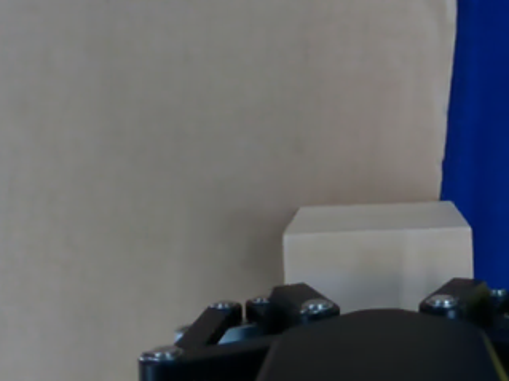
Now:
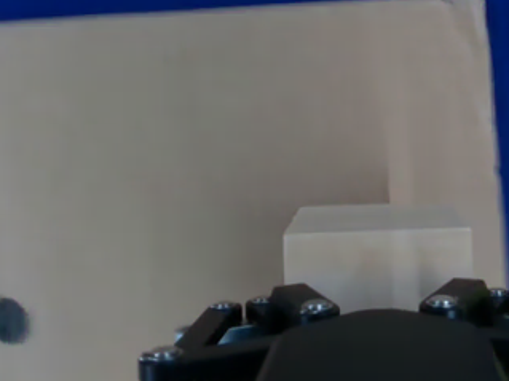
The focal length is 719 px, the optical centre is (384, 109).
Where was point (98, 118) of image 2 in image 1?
[5, 40]
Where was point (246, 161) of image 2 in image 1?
[168, 114]
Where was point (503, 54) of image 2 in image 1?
[471, 41]
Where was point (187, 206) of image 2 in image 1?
[93, 154]
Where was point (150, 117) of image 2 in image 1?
[66, 47]
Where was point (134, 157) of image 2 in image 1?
[41, 90]
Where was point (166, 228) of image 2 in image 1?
[65, 176]
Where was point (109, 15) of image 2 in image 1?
out of view
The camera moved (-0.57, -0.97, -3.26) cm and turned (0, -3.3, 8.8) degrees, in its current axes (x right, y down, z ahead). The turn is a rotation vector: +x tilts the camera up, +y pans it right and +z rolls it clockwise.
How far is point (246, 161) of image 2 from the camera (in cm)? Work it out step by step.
Same point in image 1: (168, 114)
Lens distortion: small
With the camera's turn undone = (168, 114) rotated by (0, 3.3, -8.8) degrees = (216, 143)
Shift in x = 216 - 246 = -30 px
Pixels from centre = 216 - 384 = -168 px
Depth = (focal length × move right - pixels from centre × move ahead) / shift = (719 × (-0.57) - (-168) × (-3.26)) / (-30) = (-409.83 - 547.68) / (-30) = -957.51 / (-30) = 31.9 cm
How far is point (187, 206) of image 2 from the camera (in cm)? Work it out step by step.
Same point in image 1: (93, 154)
Lens distortion: small
With the camera's turn undone = (93, 154) rotated by (0, 3.3, -8.8) degrees = (150, 193)
Shift in x = 150 - 187 = -37 px
Pixels from centre = 150 - 384 = -234 px
Depth = (focal length × move right - pixels from centre × move ahead) / shift = (719 × (-0.57) - (-234) × (-3.26)) / (-37) = (-409.83 - 762.84) / (-37) = -1172.67 / (-37) = 31.7 cm
